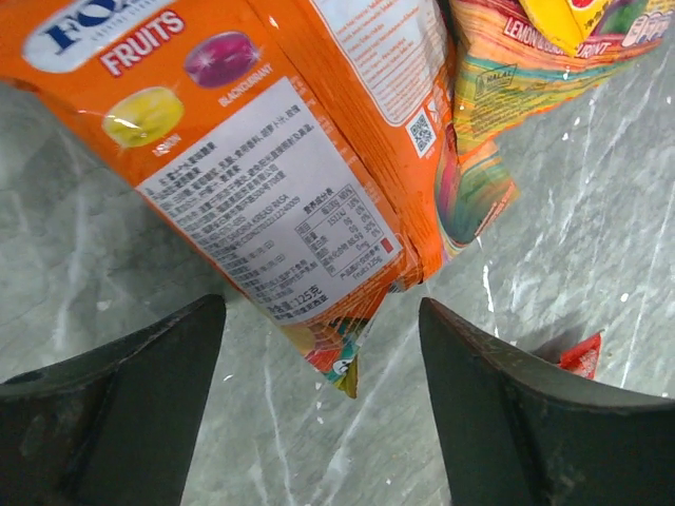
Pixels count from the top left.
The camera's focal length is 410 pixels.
Prompt: If the gripper moves 3 centimeters in the direction it points, is it still short of the orange pack at (277, 125), or not? Answer yes or no.
Response: No

Prompt: For alignment with the orange pack at (277, 125), is a rightward move of the end effector required? Answer yes or no.
Response: No

